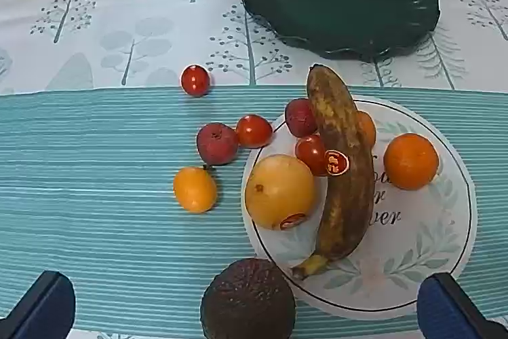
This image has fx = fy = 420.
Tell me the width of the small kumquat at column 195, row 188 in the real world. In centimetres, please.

3 centimetres

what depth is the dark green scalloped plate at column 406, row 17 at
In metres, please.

0.43 metres

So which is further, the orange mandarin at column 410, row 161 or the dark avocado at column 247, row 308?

the orange mandarin

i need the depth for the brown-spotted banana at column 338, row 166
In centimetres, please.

29 centimetres

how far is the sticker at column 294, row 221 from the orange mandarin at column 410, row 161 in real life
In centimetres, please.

11 centimetres

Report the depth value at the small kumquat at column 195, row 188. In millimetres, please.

309 millimetres

